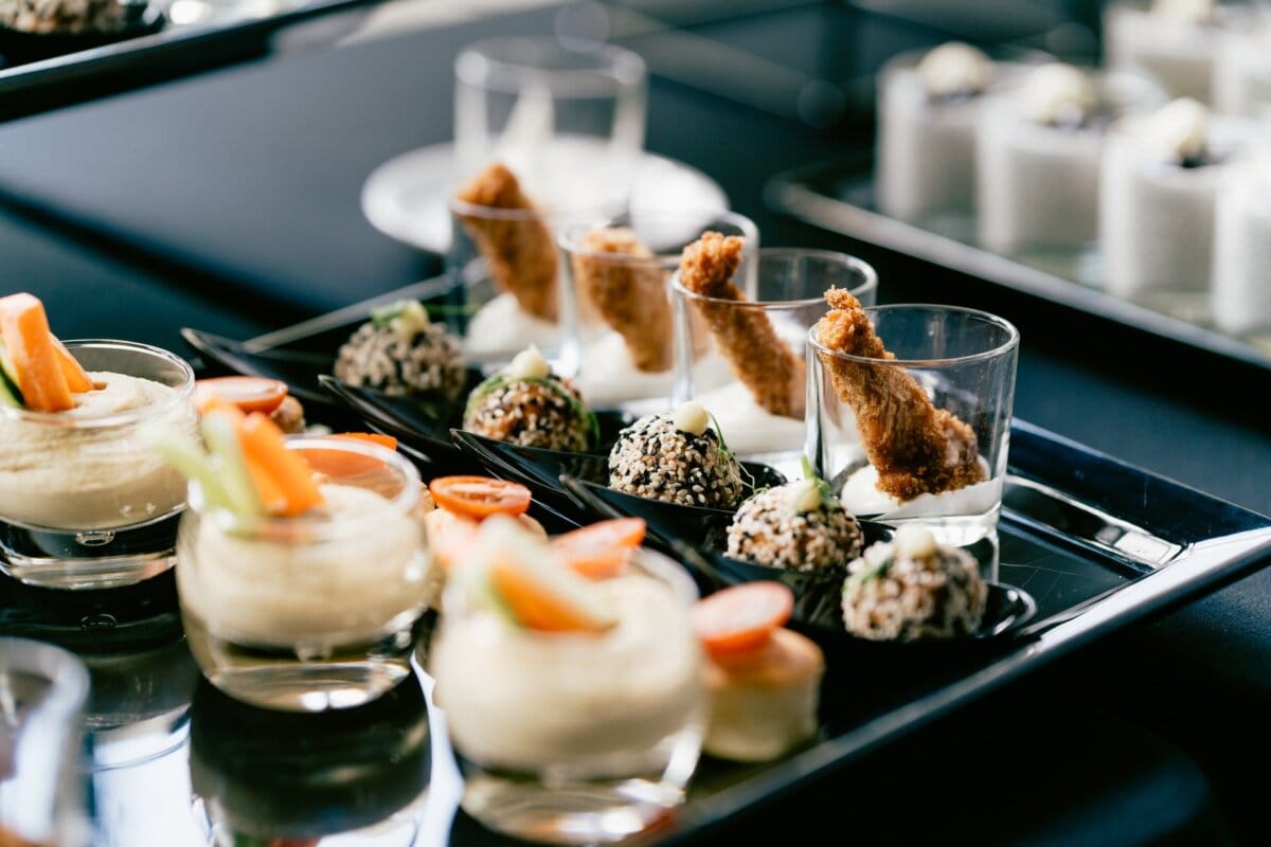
I'm wondering how far the carrot stick at <538, 602> is from the sesame-crusted ball at <913, 591>. (Unit: centimetres) -> 10.8 cm
hey which is further back, the sesame-crusted ball at <913, 591> or pixel <1182, 170> -> pixel <1182, 170>
Please tell me the depth of the black boat-shaped dish at <806, 587> as seen from the camera. (Unit: centimetres) -> 59.6 cm
In terms of depth, which comes first from the camera: the small glass dish at <309, 587> or the glass shot glass at <919, 421>? -> the small glass dish
Looking at this photo, what's the depth of the carrot stick at <538, 602>, in centimetres? -> 51.4 cm
Please tell me the depth of pixel <593, 363> as seen from the camera. (Unit: centimetres) -> 74.6 cm
Based on this photo, what's the distance between the glass shot glass at <919, 421> and the small glass dish at <309, 587>, in centimetres? -> 18.1 cm
